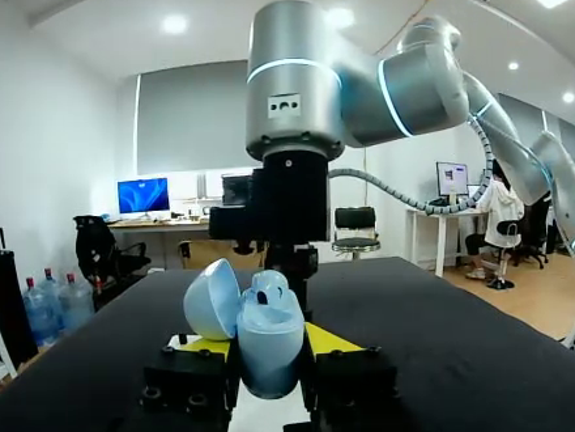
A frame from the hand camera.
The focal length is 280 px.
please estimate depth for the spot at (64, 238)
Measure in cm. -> 185.0 centimeters.
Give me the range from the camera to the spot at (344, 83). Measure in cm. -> 26.4 centimeters.
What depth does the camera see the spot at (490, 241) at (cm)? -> 200.8 centimeters.
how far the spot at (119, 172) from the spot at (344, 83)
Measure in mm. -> 3193 millimeters.
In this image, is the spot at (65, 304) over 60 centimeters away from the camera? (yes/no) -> Yes.
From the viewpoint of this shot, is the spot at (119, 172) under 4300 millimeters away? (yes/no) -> Yes.
